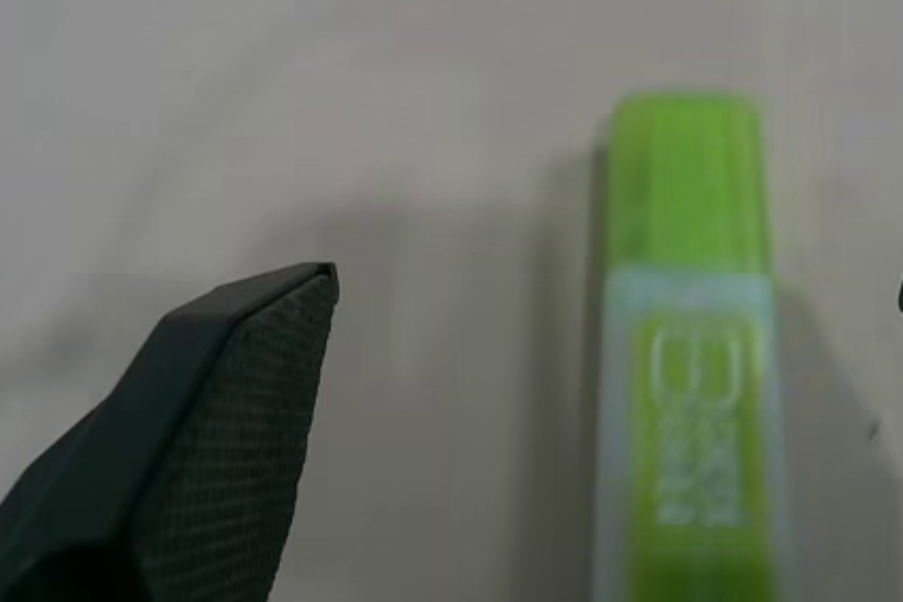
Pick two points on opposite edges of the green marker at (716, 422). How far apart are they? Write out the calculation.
Real span: about 2.3 cm
Endpoints: (600, 422), (780, 422)
Span in pixels = 780 - 600 = 180 px
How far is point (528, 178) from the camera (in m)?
0.147
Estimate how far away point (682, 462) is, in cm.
10.5
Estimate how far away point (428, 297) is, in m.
0.137
